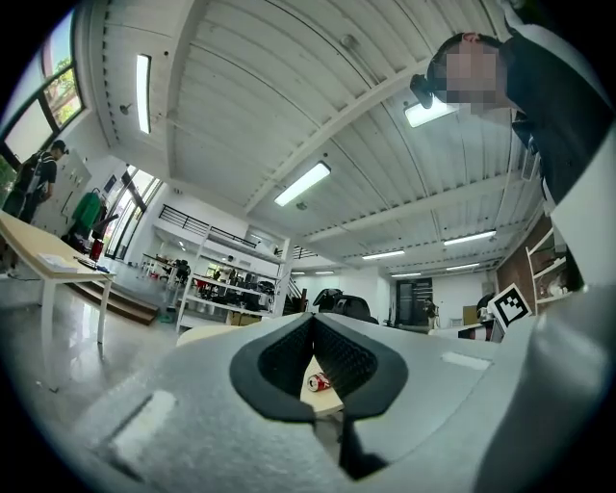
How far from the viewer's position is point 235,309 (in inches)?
92.38

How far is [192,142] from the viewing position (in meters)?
1.689

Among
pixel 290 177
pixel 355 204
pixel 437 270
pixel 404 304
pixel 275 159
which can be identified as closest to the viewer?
pixel 275 159

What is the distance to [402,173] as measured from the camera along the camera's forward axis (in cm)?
177.2

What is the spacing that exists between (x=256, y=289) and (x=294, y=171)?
2.520 meters

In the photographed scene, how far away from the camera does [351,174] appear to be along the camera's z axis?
201.9cm

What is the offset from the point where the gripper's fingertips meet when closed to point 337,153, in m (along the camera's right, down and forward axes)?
(0.355, -1.238, 1.623)

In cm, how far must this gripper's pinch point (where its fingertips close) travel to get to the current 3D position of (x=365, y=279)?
581.5

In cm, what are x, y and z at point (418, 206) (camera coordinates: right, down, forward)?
(187.1, -62.5, 213.0)

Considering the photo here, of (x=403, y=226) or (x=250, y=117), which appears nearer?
(x=250, y=117)

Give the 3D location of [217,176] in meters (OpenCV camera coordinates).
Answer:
(-1.839, -1.307, 2.437)

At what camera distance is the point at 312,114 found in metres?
1.290

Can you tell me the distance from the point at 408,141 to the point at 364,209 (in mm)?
1510

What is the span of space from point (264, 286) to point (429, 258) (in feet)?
17.704

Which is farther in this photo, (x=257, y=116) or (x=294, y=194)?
(x=294, y=194)

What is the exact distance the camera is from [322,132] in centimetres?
135.4

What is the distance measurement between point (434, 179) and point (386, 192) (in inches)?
31.11

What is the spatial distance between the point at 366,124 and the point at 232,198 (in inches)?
119.75

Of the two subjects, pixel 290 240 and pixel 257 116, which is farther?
pixel 290 240

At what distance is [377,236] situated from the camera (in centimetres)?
358.7

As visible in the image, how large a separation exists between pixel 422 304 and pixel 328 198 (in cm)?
644.4

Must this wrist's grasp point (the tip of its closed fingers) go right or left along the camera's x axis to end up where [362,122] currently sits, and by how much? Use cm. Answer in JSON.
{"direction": "right", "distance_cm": 57.3}

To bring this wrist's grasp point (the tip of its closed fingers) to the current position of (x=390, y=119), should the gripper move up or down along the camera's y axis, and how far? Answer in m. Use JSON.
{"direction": "up", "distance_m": 1.381}

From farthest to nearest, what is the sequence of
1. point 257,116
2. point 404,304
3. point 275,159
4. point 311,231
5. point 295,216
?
1. point 404,304
2. point 311,231
3. point 295,216
4. point 275,159
5. point 257,116

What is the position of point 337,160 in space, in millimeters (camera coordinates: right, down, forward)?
(378, -1140, 1830)

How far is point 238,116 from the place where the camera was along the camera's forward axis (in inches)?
52.86

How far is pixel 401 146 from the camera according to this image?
1.413m
